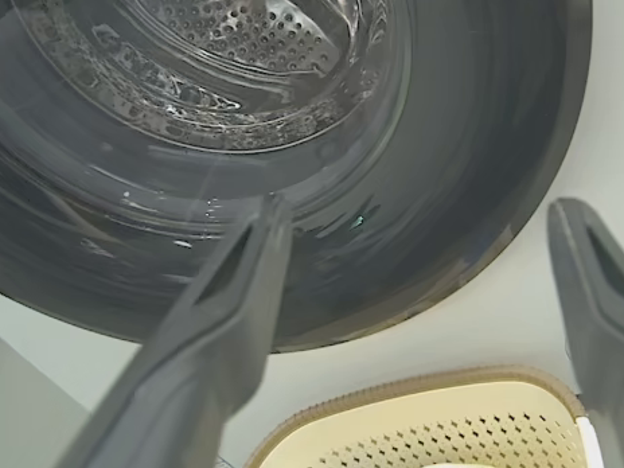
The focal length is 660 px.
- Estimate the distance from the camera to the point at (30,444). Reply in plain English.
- It's about 100.6 centimetres away.
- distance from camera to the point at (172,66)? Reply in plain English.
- Its depth is about 46.3 centimetres.
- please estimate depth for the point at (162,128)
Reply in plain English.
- 48.8 centimetres, roughly.
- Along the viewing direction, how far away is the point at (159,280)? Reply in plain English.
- The depth is 48.7 centimetres.
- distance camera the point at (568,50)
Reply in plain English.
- It's about 32.7 centimetres away.
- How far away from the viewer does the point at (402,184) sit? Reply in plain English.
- That's 41.6 centimetres.
